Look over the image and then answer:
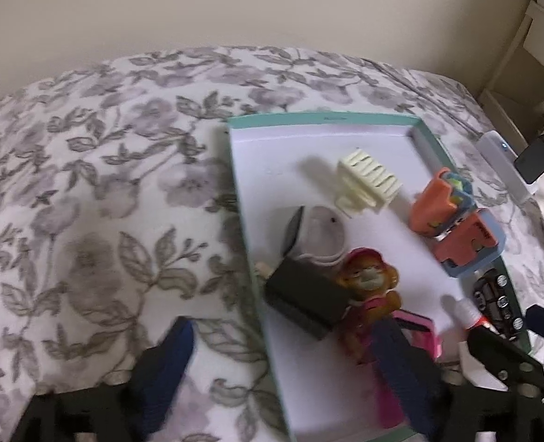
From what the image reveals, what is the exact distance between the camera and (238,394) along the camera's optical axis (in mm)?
168

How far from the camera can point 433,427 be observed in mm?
54

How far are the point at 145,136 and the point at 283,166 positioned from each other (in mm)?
159

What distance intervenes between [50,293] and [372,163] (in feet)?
0.977

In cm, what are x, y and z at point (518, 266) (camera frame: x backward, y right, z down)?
(-23.8, 28.5, 4.5)

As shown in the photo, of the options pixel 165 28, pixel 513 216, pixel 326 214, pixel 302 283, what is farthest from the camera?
pixel 165 28

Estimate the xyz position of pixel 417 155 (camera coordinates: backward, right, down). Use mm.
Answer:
(-304, 171, -81)

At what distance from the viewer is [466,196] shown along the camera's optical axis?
0.188 m

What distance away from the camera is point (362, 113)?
0.289 m

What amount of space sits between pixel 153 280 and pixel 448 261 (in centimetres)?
25.2

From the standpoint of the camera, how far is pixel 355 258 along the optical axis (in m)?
0.192

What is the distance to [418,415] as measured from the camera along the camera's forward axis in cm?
6.3

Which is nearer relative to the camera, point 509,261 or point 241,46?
point 509,261

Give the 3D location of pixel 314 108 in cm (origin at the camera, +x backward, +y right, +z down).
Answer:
(-33.0, 5.0, -13.9)

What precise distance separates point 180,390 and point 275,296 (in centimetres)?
9.6

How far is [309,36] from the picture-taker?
1.356 ft

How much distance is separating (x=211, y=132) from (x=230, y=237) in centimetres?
13.0

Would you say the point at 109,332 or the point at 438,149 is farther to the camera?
the point at 438,149

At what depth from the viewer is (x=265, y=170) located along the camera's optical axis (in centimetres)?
26.8

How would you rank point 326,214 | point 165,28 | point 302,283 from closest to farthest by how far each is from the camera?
point 302,283 → point 326,214 → point 165,28

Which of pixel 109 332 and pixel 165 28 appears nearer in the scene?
pixel 109 332

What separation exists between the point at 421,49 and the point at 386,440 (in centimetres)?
59.9

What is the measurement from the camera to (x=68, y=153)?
0.898ft
